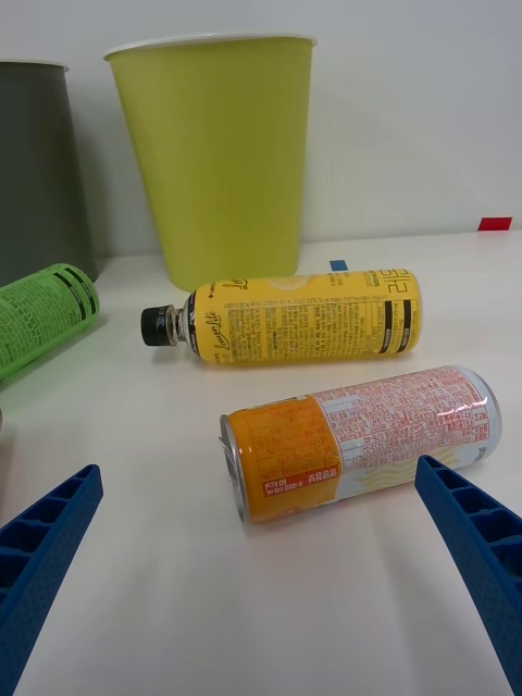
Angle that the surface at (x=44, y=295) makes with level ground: 47 degrees
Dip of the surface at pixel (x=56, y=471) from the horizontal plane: 0 degrees
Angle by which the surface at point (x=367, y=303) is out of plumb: 36 degrees
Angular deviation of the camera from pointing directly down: 60 degrees
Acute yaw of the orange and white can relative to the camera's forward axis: 77 degrees
